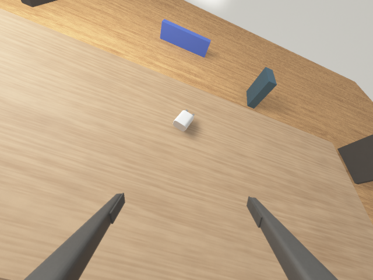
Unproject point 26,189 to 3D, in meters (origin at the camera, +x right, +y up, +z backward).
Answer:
(-0.249, -0.077, -0.219)

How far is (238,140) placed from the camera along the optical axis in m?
0.408

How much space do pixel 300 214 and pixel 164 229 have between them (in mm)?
325

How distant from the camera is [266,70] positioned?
1.674 m

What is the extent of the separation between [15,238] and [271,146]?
1.843 feet

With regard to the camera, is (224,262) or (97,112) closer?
(224,262)

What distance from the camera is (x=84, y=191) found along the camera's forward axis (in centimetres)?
23.9

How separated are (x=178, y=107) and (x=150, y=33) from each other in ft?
7.748

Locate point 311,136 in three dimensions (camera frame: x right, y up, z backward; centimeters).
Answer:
(47.1, 1.2, -53.0)

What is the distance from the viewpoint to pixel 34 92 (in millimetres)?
307

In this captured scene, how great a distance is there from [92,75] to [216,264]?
0.512m

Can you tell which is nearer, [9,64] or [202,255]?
[202,255]

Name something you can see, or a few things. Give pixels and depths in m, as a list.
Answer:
- plug (183, 120): 0.355 m

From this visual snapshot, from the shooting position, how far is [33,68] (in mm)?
338

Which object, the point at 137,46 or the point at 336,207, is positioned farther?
the point at 137,46

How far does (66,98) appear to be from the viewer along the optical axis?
32.1cm

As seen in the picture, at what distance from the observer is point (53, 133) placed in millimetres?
273

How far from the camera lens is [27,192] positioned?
217 millimetres
